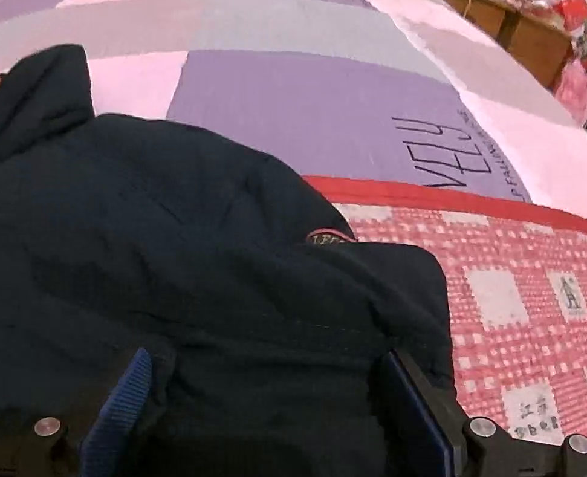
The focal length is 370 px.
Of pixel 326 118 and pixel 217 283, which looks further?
pixel 326 118

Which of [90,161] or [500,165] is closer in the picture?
[90,161]

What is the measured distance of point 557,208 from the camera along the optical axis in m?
0.289

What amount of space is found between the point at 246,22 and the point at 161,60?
0.166 m

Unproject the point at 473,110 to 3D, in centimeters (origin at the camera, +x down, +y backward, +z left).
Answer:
(-14.9, -37.8, -20.9)

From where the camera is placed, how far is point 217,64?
1.141 feet

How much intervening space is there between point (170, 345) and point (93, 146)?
5.44 inches

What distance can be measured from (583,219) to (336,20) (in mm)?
442

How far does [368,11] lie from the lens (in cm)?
58.0

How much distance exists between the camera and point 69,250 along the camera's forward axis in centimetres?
14.7

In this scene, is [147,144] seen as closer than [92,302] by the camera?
No

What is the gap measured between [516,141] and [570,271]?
184mm

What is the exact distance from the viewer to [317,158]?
26.5cm

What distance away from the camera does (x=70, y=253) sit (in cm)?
14.7

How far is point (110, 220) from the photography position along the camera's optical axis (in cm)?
15.9

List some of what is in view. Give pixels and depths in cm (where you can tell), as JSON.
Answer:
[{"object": "checked cloth", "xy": [584, 329], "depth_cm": 20.0}, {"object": "small badge", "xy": [331, 235]}]

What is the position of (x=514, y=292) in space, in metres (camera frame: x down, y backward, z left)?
(0.034, -0.210, -0.145)

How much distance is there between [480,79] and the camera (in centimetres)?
46.6
